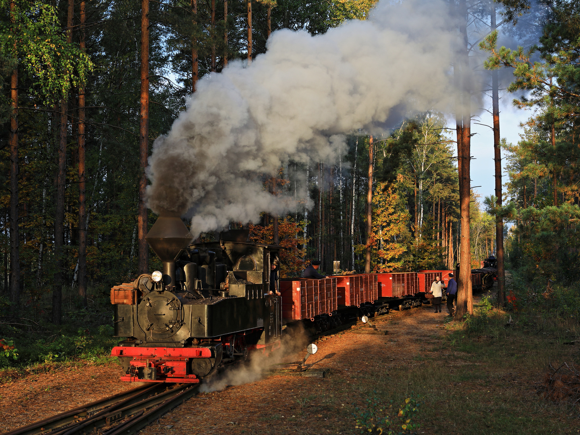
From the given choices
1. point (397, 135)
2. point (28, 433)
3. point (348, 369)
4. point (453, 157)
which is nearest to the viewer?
point (28, 433)

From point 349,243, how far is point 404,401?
41.0 metres

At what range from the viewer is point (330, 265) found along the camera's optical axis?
44312mm

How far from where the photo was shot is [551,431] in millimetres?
6264

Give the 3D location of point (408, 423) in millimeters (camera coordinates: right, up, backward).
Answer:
(1603, -2787, -6260)

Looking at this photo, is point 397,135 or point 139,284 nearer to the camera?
point 139,284

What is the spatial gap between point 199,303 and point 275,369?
9.76 ft

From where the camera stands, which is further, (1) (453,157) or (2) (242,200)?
(1) (453,157)

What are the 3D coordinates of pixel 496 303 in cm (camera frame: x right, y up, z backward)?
(936, -387, -2086)

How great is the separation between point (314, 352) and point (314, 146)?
5472mm

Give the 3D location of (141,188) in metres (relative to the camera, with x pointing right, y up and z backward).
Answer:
(-4.45, 0.88, -14.21)

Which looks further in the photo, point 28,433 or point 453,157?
point 453,157

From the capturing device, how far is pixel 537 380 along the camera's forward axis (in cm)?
902

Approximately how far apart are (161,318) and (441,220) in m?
64.4

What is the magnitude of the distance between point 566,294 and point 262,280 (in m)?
13.7

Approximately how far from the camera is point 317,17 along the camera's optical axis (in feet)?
88.2

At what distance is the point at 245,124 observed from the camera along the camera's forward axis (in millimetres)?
11090

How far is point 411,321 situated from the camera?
65.7 feet

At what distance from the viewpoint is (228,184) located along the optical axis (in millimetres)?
12060

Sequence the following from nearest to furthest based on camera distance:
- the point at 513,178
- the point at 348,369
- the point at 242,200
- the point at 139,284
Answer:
the point at 139,284
the point at 348,369
the point at 242,200
the point at 513,178

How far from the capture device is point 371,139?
28.9 meters

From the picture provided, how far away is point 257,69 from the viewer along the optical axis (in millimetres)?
11482

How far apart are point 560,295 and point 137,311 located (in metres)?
16.2
